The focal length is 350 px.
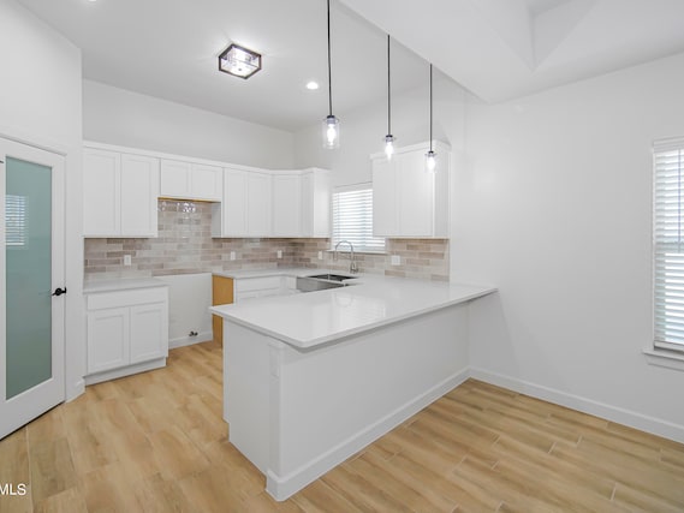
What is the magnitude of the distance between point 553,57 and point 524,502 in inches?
112

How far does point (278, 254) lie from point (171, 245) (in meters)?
1.63

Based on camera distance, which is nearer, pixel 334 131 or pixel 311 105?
pixel 334 131

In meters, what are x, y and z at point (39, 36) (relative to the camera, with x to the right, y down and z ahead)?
(-2.32, -1.68, 2.59)

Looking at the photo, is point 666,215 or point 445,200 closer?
point 666,215

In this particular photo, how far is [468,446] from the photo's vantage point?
2413 millimetres

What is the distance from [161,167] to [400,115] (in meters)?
2.75

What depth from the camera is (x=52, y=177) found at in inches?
108

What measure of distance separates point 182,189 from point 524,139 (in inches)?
140

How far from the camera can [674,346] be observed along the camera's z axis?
2.57 m

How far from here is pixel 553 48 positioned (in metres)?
2.54

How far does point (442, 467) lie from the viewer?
85.9 inches

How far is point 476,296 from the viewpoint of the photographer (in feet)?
10.0

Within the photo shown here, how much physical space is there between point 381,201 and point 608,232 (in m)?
1.96

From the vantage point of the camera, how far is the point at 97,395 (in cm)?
301

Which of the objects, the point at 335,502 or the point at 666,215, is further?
the point at 666,215

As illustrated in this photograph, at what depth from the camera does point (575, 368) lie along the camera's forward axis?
2.97 m

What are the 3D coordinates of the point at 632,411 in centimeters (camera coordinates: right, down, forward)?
(216, 115, 272)

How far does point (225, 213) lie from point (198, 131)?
1140 millimetres

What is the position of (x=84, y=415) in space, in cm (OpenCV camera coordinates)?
(-203, 125, 268)

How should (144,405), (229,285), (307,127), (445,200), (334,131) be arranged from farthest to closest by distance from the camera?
(307,127), (229,285), (445,200), (144,405), (334,131)

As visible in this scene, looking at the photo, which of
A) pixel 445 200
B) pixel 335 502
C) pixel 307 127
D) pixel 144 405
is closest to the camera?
pixel 335 502

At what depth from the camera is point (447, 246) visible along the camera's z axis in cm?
369
